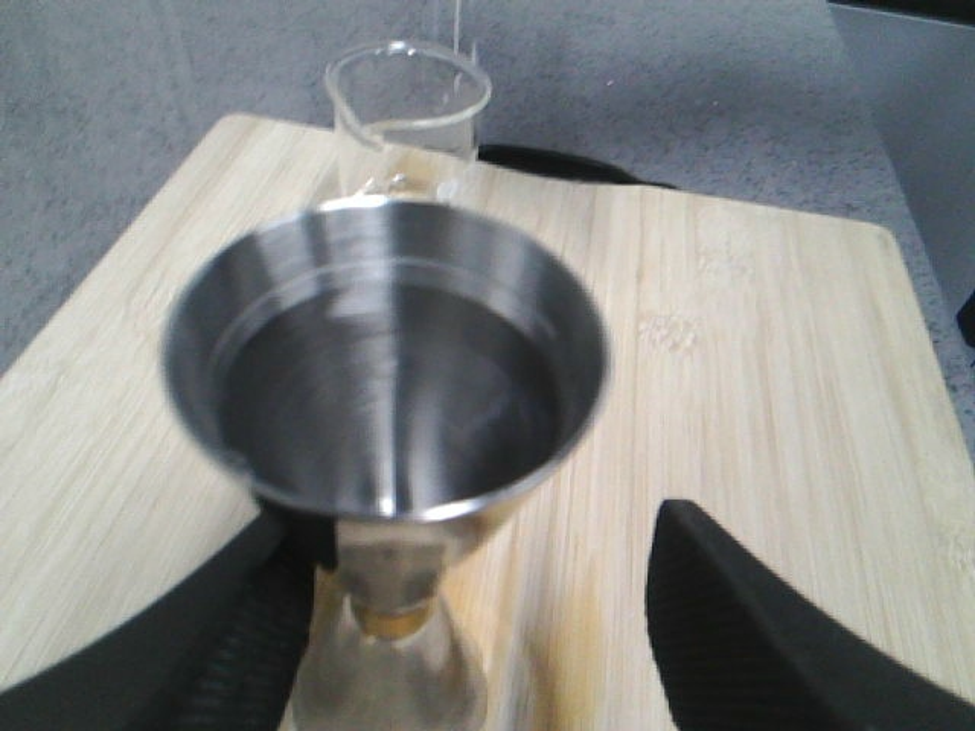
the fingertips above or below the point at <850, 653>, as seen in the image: above
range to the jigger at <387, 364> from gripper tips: 0.03 meters
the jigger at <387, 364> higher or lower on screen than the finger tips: higher
